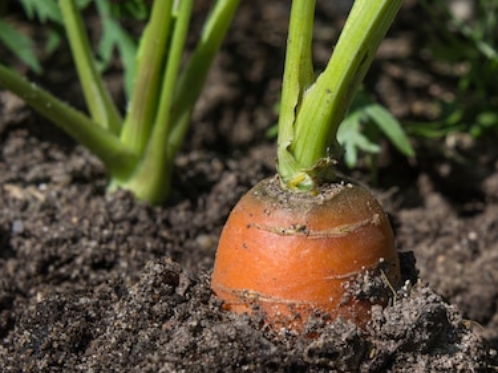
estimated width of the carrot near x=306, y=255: 4.0 cm.
